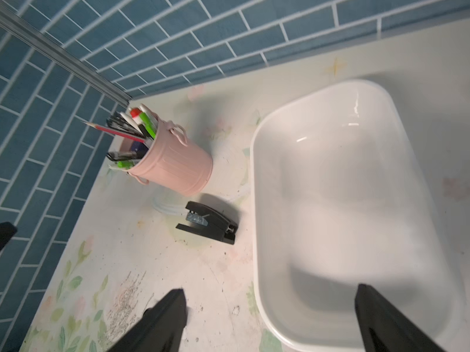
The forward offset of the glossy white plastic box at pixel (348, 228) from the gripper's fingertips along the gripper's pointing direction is 13.4 cm.
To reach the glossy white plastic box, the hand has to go right.
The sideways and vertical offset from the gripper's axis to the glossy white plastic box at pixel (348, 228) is 10.1 cm to the right and 6.9 cm down.
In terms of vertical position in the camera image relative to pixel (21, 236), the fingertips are further down.
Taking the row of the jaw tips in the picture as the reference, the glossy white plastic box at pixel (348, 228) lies above it.
